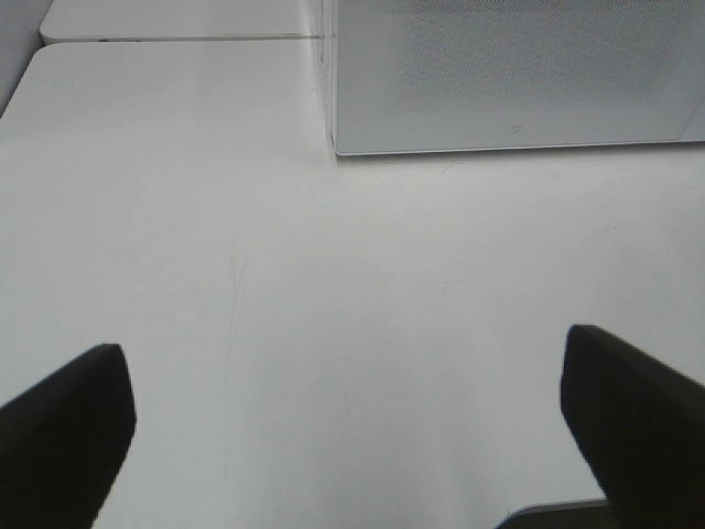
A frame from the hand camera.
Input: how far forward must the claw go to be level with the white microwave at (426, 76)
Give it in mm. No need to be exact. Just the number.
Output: 392
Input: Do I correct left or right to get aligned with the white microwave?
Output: right
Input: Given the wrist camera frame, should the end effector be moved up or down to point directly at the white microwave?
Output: up
